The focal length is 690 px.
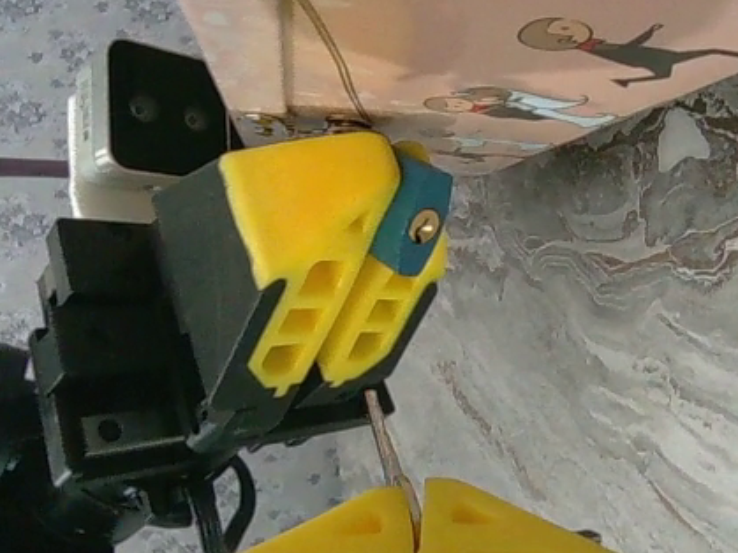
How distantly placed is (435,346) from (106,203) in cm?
23.2

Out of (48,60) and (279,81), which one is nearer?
(279,81)

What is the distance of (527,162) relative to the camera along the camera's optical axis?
28.4cm

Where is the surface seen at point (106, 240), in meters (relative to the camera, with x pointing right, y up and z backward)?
(-0.071, 0.010, -0.190)

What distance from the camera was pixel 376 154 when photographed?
151 millimetres

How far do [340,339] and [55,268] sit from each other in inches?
3.06

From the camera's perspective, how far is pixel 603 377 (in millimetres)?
241

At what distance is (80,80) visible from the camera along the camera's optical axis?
0.217 metres

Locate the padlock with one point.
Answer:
[414, 229]

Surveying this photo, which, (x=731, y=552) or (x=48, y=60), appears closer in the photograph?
(x=731, y=552)

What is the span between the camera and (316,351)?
171 millimetres

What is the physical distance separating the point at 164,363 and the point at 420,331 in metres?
0.259

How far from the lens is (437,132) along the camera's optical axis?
0.168 metres

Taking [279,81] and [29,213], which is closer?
[279,81]

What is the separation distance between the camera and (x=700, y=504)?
0.197 meters

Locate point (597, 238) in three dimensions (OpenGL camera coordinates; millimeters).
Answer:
(81, 13, -238)

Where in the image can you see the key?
(384, 446)

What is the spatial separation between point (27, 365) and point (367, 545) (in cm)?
20.0

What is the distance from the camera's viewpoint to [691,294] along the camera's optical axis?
0.640 ft
